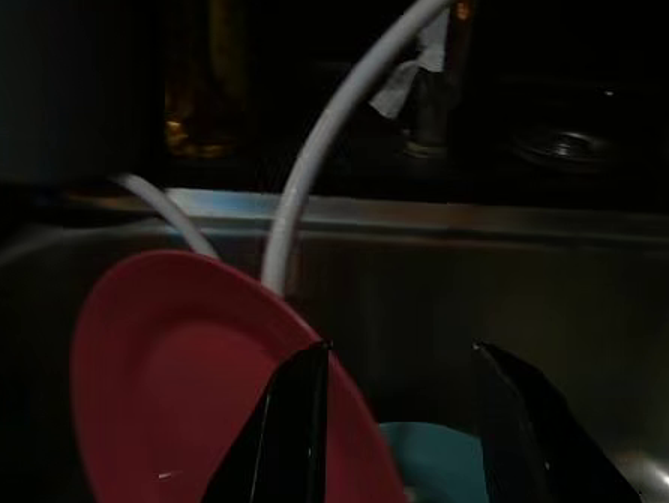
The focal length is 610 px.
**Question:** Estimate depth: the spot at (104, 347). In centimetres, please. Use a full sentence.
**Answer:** The range from the camera to the spot at (104, 347) is 29.5 cm.

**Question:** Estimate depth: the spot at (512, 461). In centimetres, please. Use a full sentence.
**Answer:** The range from the camera to the spot at (512, 461) is 8.5 cm.

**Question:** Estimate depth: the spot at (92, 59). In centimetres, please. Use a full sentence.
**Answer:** The range from the camera to the spot at (92, 59) is 32.8 cm.

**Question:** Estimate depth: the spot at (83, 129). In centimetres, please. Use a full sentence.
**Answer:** The range from the camera to the spot at (83, 129) is 34.0 cm.

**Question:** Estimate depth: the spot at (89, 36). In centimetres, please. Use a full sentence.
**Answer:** The range from the camera to the spot at (89, 36) is 32.2 cm.

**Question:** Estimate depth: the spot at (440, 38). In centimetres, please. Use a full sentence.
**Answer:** The range from the camera to the spot at (440, 38) is 37.0 cm.

